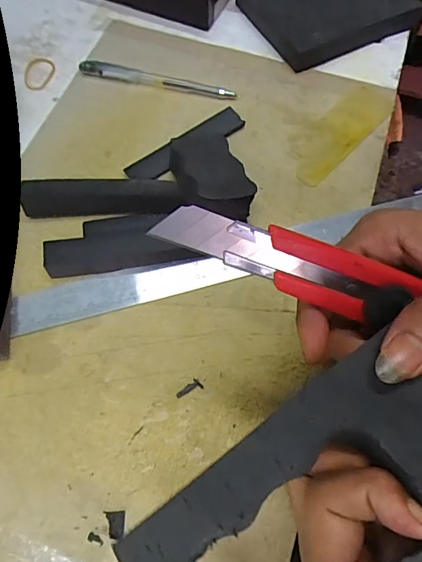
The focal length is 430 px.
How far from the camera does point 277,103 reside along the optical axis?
0.387m

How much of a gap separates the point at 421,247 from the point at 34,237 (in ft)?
0.865

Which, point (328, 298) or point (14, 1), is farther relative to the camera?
point (14, 1)

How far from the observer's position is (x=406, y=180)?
48.82 inches

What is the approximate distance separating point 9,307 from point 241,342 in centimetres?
16.2

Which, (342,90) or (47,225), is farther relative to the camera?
(342,90)

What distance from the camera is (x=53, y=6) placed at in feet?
1.516

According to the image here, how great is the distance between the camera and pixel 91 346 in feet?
0.953

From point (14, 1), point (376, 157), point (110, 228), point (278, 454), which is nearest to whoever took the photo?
point (278, 454)

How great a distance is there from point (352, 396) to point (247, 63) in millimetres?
355

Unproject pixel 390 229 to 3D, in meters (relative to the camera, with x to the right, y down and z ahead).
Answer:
(0.083, -0.024, 0.200)

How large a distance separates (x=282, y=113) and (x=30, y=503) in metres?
0.349

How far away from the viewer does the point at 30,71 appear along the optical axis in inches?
16.24

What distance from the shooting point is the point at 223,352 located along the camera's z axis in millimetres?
289

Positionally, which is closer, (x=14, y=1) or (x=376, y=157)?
(x=376, y=157)

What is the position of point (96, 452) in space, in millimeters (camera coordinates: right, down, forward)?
(-69, 104, 263)

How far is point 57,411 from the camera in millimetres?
272

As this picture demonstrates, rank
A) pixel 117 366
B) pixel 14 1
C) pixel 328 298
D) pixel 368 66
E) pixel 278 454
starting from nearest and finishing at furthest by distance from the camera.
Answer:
pixel 278 454 < pixel 328 298 < pixel 117 366 < pixel 368 66 < pixel 14 1

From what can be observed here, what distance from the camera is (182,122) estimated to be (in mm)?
381

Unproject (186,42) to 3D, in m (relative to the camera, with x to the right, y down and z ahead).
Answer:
(-0.024, -0.238, 0.432)

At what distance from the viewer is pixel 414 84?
38.24 inches

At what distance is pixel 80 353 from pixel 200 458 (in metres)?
0.103

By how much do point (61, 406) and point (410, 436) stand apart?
204 millimetres
